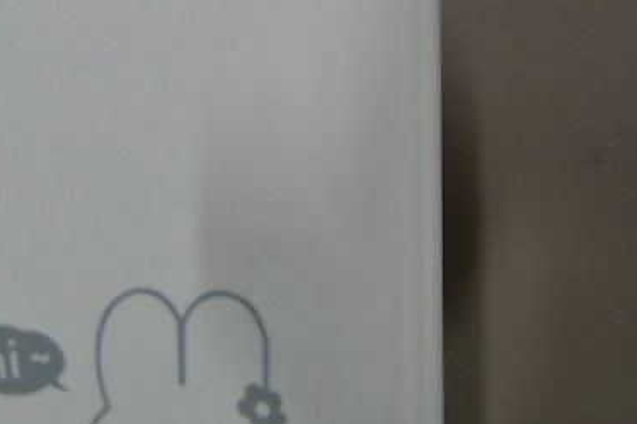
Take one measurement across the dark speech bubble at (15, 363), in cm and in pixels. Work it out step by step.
Physical span ≈ 1.5 cm
Edges: (15, 329), (15, 394)
Span in pixels = 394 - 329 = 65 px
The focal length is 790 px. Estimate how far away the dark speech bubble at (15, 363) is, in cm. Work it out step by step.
Distance from the camera = focal length * physical span / span in pixels = 790 * 1.5 / 65 = 18.2 cm
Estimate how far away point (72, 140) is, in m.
0.183
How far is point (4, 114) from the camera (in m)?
0.188
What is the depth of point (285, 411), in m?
0.168
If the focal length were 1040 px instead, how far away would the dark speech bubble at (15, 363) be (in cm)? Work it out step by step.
Distance from the camera = focal length * physical span / span in pixels = 1040 * 1.5 / 65 = 24.0 cm
